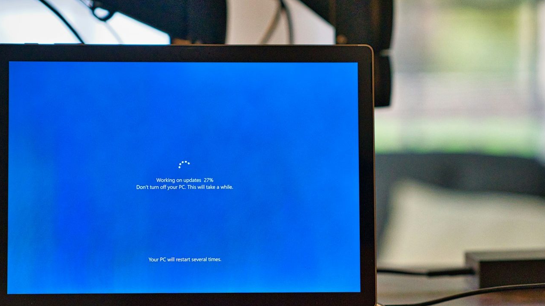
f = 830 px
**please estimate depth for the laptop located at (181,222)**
That's 69.0 centimetres.

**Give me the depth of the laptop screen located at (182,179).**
I'd estimate 69.1 centimetres.

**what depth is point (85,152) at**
About 68.8 centimetres from the camera.

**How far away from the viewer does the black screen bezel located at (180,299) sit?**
Maybe 68.5 centimetres.

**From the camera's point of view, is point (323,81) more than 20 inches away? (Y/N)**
Y

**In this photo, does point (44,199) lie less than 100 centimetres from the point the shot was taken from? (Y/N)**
Y

